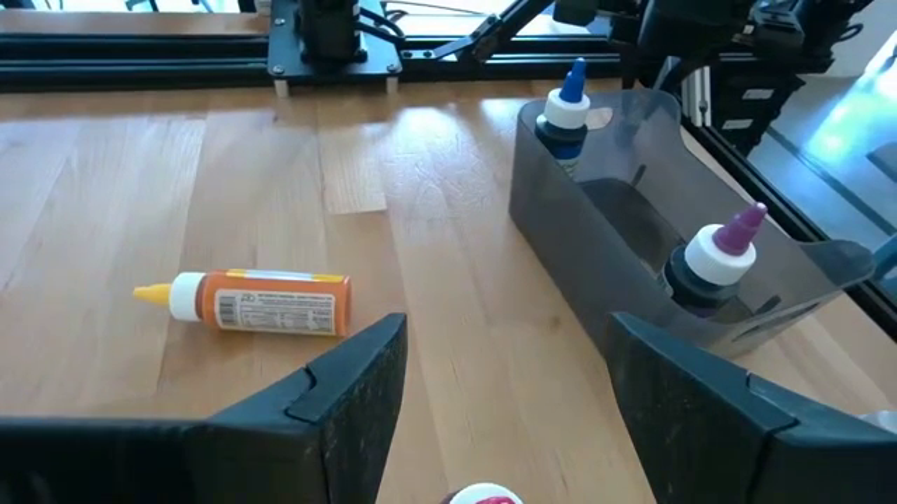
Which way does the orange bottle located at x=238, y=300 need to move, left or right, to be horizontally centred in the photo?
right
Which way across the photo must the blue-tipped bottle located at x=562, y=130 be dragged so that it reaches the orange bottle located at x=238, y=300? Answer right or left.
left
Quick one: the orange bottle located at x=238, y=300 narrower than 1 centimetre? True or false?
false
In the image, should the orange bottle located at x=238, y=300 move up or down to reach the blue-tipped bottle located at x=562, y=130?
up
